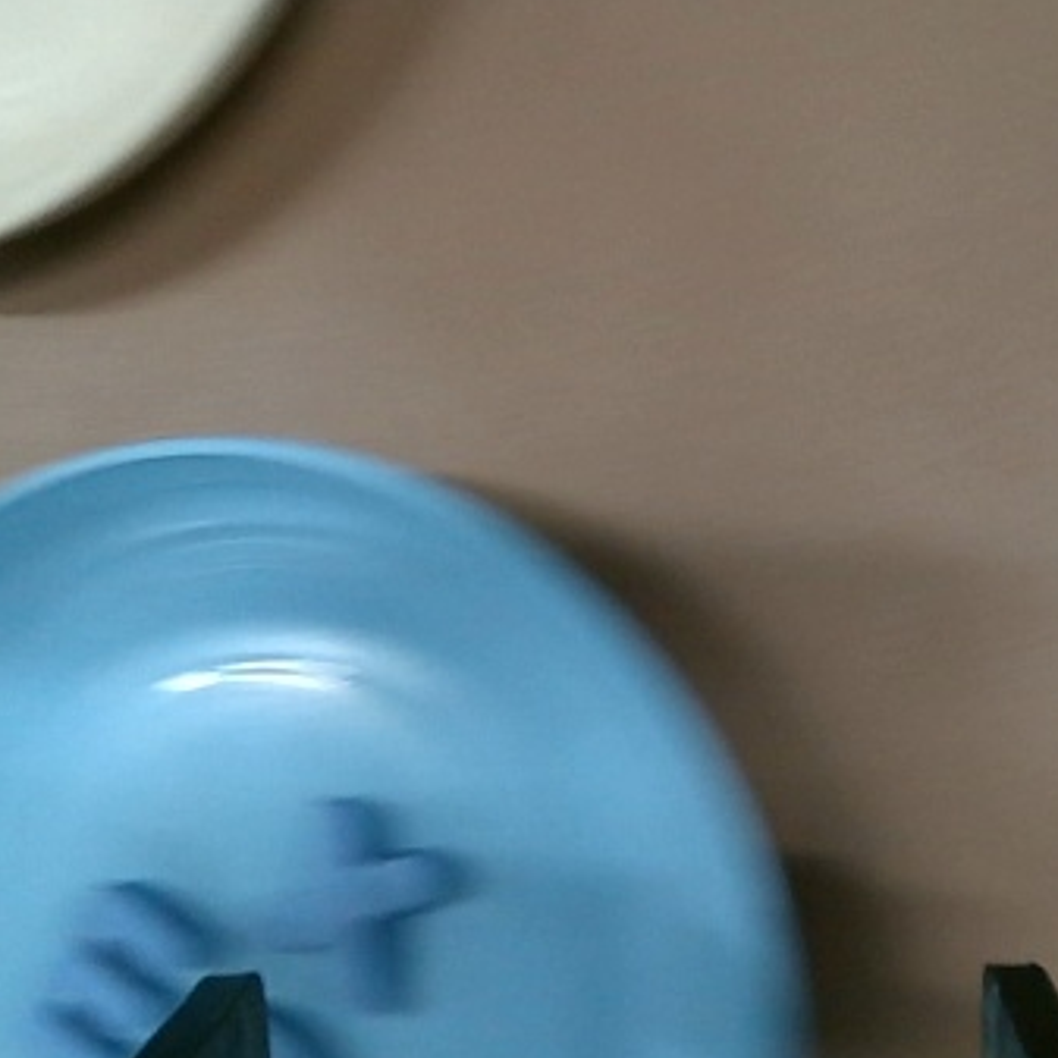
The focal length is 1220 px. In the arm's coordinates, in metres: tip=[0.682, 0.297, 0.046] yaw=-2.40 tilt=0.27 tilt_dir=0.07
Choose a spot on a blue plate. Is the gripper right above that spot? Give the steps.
Blue plate: pixel (186, 711)
Going straight down, the gripper lands at: (688, 917)
Offset right in the image ≈ -0.093 m
Offset up in the image ≈ 0.033 m
Image right, in the arm's axes = (cos(yaw), sin(yaw)) = (cos(-2.40), sin(-2.40)) = (-0.737, -0.675)
Image up, in the arm's axes = (-sin(yaw), cos(yaw)) = (0.675, -0.737)
Move = offset right * image right + offset up * image up = -0.093 * (-0.737, -0.675) + 0.033 * (0.675, -0.737) = (0.091, 0.038) m
New position = tip + move = (0.682, 0.297) + (0.091, 0.038) = (0.773, 0.335) m
Distance to move = sqrt(0.091^2 + 0.038^2) = 0.099 m
Lined up (within 0.02 m)? 0.099 >= 0.02, so no
